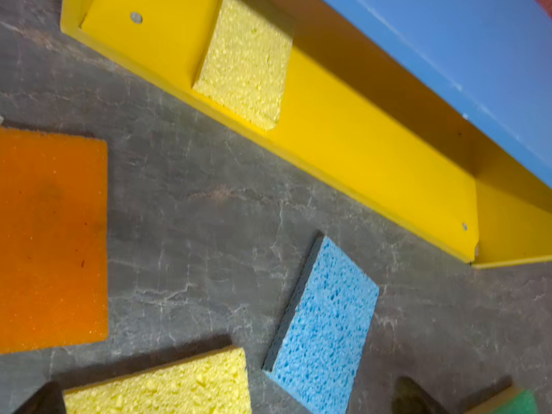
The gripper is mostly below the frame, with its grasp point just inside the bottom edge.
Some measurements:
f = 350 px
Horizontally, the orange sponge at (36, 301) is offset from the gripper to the left.
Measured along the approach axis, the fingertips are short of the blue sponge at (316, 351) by 0.133 meters.
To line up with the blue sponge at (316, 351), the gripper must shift right.
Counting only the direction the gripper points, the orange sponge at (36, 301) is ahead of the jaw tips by 0.081 meters.
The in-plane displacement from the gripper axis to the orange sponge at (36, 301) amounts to 0.102 meters left and 0.042 meters down.
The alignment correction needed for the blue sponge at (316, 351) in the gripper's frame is 0.070 meters right and 0.137 meters down.
